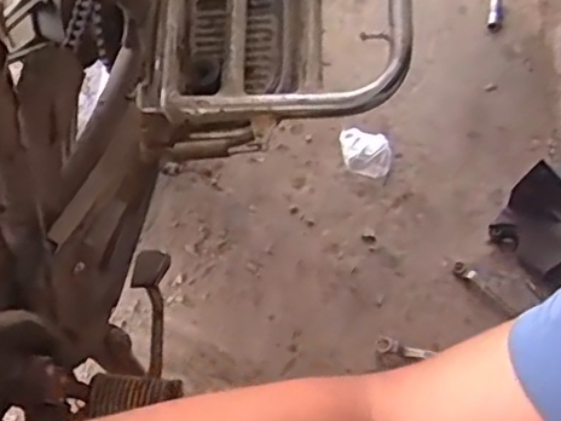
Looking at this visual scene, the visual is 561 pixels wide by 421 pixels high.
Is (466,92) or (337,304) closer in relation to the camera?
(337,304)

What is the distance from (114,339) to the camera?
735 mm

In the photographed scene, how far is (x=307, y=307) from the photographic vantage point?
41.04 inches

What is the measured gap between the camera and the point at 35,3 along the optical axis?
2.652ft

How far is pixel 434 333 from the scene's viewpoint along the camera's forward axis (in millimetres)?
1008

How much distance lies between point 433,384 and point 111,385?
402 millimetres

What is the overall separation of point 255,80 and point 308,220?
47.7 cm

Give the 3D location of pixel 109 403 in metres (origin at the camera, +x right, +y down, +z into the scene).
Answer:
(-0.157, 0.177, 0.661)

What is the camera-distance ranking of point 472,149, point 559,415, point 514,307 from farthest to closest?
point 472,149 > point 514,307 > point 559,415

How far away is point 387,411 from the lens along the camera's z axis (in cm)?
35.3

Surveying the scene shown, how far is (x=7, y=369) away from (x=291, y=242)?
22.85 inches

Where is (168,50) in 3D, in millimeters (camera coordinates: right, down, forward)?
(-101, -145, 651)

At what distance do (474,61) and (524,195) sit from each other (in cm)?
35.7

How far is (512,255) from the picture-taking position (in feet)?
3.39

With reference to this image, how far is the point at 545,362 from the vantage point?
299mm

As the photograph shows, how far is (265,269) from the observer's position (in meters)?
1.07

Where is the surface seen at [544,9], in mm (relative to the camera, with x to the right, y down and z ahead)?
(490, -373, 1324)

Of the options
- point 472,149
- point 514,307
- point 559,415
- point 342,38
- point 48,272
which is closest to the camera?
point 559,415

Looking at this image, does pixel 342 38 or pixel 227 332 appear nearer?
pixel 227 332

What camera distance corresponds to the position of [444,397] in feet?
1.11

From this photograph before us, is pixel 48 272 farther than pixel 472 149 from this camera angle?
No

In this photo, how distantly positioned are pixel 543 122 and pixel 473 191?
0.587 feet

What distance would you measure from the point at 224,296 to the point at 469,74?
23.75 inches
